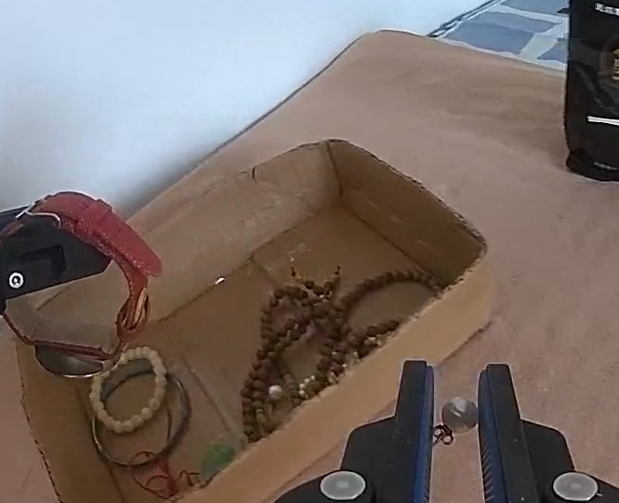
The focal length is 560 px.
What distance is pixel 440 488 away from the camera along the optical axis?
25.6cm

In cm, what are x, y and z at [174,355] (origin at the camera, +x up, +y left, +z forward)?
(-6.8, 9.1, 36.0)

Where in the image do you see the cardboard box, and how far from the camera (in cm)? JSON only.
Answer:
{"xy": [367, 198], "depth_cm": 38.6}

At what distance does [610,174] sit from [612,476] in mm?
247

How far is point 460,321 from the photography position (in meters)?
0.293

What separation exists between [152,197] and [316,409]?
34.3 cm

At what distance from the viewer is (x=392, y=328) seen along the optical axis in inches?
12.50

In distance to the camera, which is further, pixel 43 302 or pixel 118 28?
pixel 118 28

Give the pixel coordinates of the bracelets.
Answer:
(136,397)

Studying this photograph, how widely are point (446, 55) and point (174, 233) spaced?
368 millimetres

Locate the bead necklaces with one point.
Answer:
(314,328)

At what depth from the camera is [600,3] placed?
1.038 feet

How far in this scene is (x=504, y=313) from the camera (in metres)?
0.324

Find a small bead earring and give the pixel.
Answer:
(461, 409)

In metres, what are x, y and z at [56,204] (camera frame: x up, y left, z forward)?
(0.014, 0.083, 0.169)

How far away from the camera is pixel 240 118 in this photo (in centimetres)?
56.6

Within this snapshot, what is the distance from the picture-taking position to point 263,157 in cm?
51.1

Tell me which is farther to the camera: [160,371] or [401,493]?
[160,371]

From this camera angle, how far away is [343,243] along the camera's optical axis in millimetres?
391

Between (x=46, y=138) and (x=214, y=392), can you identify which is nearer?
(x=214, y=392)
